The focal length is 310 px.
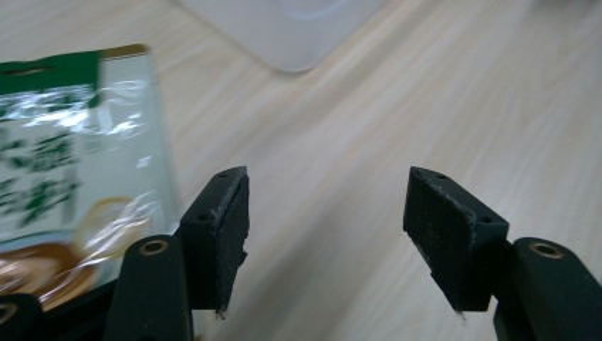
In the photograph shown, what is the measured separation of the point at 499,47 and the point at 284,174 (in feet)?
0.618

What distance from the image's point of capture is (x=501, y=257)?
71 mm

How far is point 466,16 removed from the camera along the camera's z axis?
23.4 cm

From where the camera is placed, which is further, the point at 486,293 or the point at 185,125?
the point at 185,125

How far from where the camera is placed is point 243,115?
0.588 feet

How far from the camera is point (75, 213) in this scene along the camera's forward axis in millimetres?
140

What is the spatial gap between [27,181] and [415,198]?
0.171 m

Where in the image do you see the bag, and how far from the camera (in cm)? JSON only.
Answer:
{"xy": [67, 149], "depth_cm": 15.4}

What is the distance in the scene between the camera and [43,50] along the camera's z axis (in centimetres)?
18.4

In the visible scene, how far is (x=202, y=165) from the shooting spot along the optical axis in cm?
16.4

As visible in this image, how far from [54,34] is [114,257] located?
0.153 metres

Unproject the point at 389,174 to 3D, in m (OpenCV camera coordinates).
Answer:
(0.051, 0.002, 0.173)

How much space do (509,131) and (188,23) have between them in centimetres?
22.0

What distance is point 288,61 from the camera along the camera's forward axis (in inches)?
7.64

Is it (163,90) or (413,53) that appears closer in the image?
(163,90)

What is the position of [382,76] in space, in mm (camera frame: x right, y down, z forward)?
(55, -62, 202)

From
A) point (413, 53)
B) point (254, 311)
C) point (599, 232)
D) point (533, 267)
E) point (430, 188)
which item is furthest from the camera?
point (413, 53)

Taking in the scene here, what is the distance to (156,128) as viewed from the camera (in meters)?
0.168
